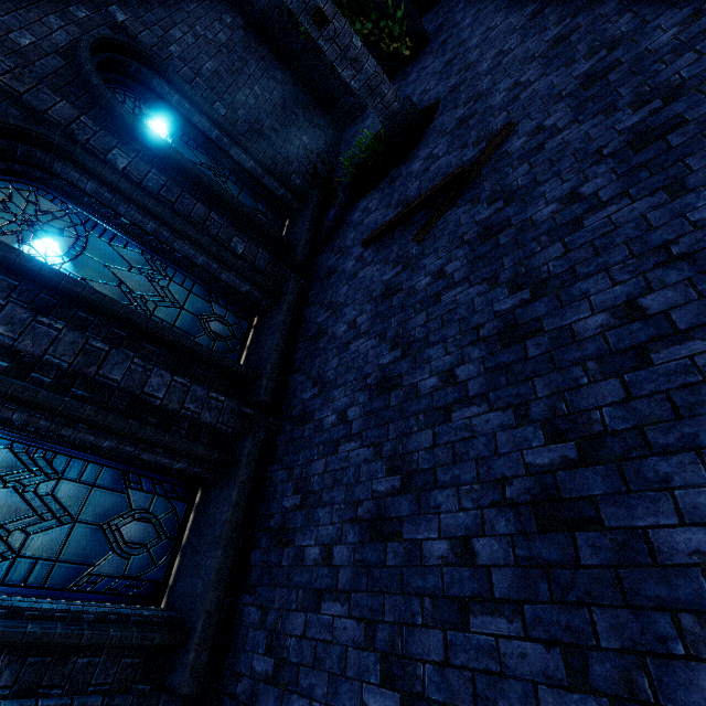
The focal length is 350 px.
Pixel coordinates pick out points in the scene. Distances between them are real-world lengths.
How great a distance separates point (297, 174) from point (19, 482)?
7.54 meters

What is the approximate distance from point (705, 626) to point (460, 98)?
294 inches

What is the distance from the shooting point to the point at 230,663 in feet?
12.2

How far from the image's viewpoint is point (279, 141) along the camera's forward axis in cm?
838

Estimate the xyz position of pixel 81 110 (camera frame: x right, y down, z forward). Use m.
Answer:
(-3.82, -3.40, 4.95)

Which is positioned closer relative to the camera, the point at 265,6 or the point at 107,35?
the point at 107,35

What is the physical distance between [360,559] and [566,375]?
7.75 ft

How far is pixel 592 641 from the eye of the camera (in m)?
1.90

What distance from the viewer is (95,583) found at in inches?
141

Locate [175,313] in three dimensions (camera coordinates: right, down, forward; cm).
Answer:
(-265, -59, 529)

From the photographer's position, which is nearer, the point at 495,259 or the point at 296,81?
the point at 495,259

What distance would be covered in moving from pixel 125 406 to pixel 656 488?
4752mm

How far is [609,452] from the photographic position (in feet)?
7.38

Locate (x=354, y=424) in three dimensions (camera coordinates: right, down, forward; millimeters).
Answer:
(19, 835, 4141)

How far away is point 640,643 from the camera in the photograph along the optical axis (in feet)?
5.84

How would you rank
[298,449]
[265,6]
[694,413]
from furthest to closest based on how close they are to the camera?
[265,6] → [298,449] → [694,413]

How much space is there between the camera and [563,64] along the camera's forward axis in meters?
4.60

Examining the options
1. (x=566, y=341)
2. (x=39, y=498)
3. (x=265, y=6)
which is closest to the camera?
(x=566, y=341)

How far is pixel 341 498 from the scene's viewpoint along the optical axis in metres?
3.73

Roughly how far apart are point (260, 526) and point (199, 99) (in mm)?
7341

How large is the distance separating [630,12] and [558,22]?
1.36 m

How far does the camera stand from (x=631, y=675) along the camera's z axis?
175 centimetres
